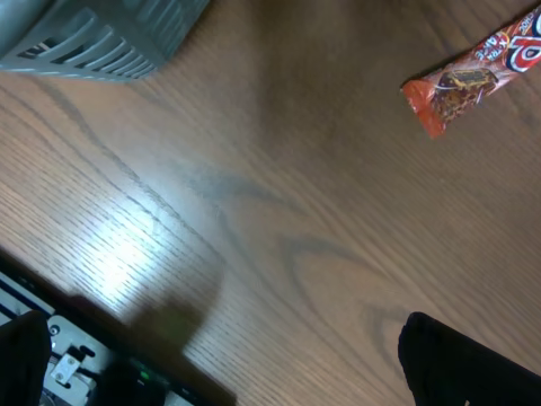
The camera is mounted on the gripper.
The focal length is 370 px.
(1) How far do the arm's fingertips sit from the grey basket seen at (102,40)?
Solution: Distance from the claw tips to the grey basket is estimated at 119 millimeters.
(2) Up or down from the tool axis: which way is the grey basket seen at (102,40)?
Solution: To aim directly at the grey basket seen at (102,40), the end effector must shift, in its own frame, up.
